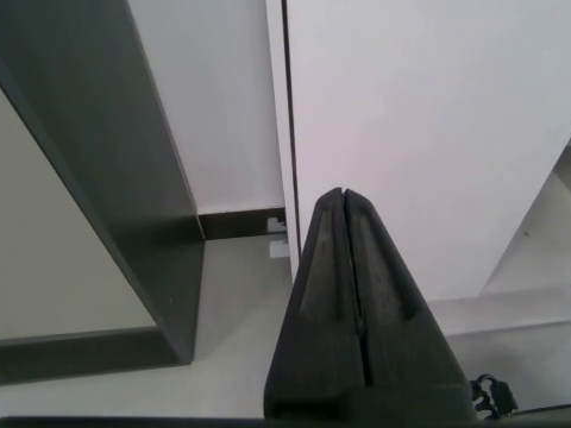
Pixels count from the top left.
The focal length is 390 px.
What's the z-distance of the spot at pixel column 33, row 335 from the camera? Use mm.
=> It's about 478 millimetres away.
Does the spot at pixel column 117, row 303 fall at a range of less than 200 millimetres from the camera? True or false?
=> False.
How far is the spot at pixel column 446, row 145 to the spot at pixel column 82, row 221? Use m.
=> Roughly 0.310 metres.
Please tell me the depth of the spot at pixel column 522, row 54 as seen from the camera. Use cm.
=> About 24.1 centimetres from the camera.
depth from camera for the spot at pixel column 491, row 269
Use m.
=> About 0.417 metres.
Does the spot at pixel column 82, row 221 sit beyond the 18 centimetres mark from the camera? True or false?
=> True.
